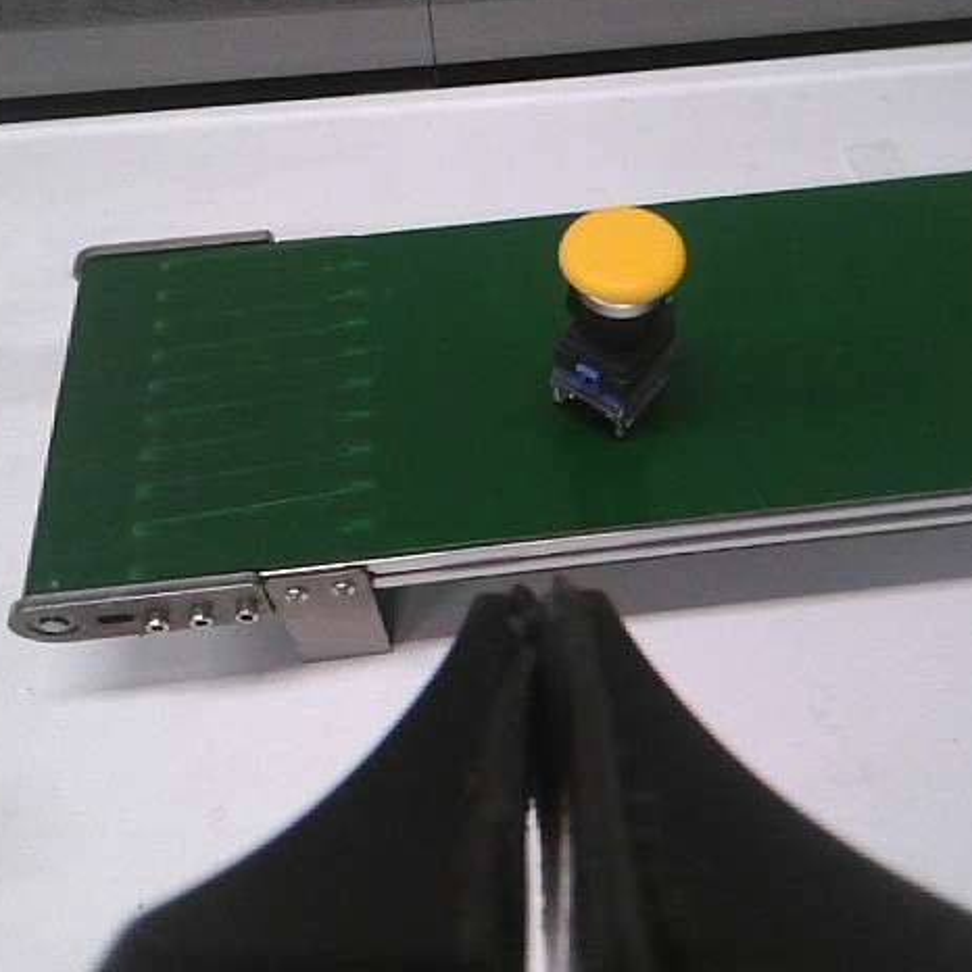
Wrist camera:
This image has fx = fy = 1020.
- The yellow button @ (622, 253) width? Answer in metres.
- 0.037m
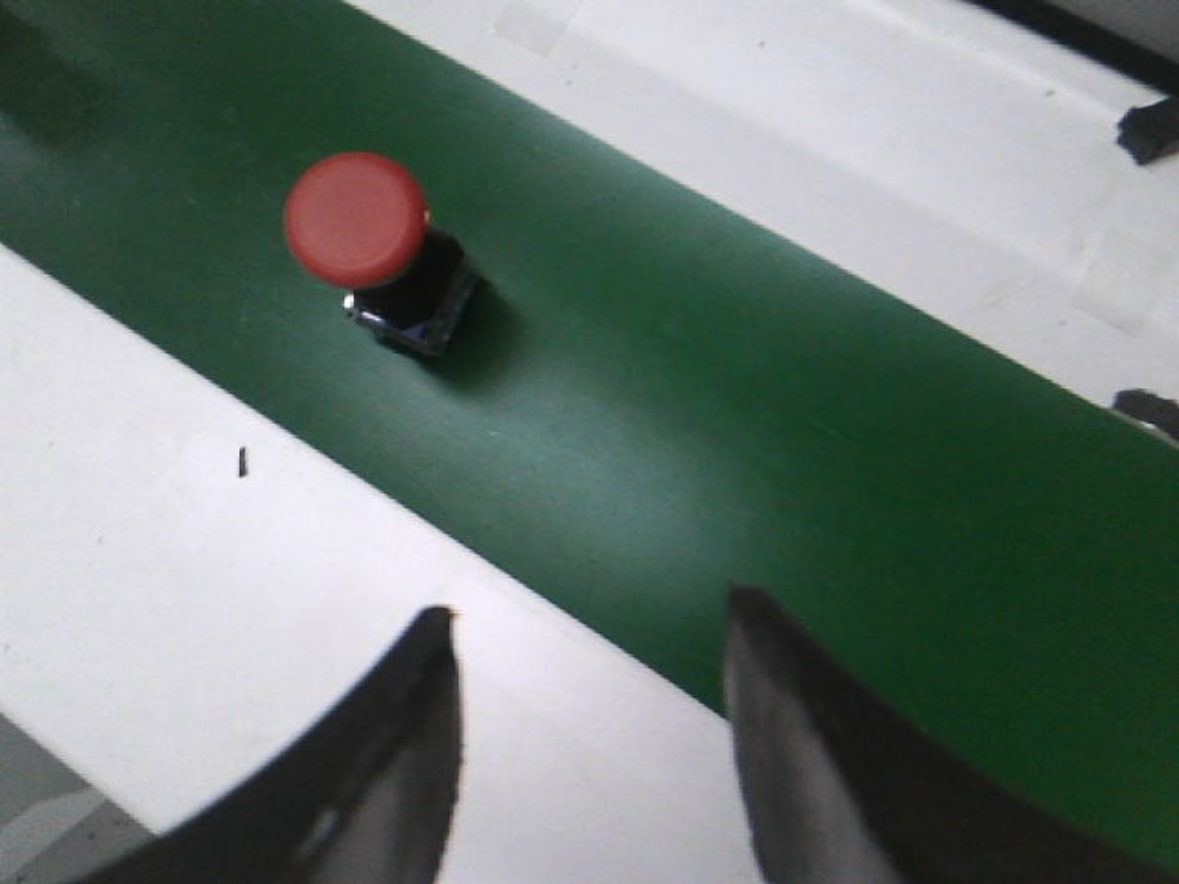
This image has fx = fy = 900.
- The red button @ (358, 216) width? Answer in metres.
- 0.036m
